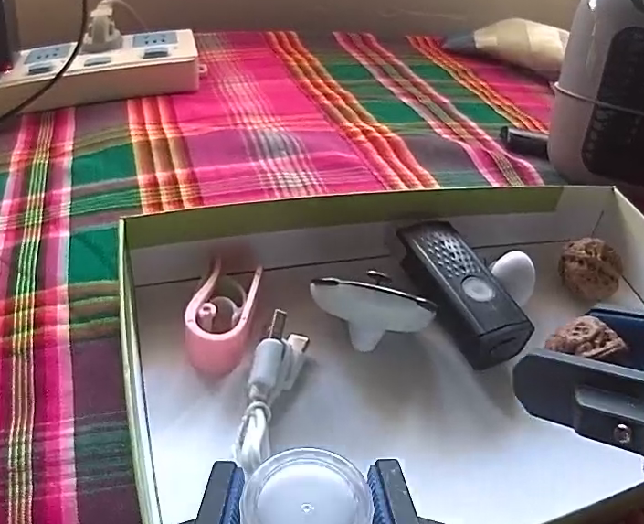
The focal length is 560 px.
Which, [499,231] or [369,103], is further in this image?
[369,103]

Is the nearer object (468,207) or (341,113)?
(468,207)

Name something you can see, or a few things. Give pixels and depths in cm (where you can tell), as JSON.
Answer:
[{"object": "small clear round jar", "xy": [306, 518]}, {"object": "white box", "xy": [487, 472], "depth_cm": 17.0}, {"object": "pink clip", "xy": [217, 316], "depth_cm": 19.9}, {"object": "black remote", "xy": [464, 294], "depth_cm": 20.3}, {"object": "white cable", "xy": [268, 380]}]

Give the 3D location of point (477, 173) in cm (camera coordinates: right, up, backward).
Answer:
(9.2, 5.4, -32.4)

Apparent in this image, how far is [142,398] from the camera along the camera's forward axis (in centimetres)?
16.8

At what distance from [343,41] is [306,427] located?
40.7 cm

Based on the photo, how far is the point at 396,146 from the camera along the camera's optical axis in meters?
0.332

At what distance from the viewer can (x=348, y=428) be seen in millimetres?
179

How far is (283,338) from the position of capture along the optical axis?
0.622ft

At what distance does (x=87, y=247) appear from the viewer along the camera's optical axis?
0.236m

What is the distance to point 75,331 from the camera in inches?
7.80

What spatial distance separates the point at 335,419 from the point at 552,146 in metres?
0.235

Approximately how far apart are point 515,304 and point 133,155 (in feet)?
0.700

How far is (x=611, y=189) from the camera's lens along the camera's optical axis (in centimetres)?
26.3

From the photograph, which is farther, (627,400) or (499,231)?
(499,231)

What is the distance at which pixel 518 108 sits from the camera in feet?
1.389

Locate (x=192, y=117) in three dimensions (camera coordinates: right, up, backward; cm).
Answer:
(-8.0, 9.2, -34.0)

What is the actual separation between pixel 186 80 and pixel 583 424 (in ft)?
1.097
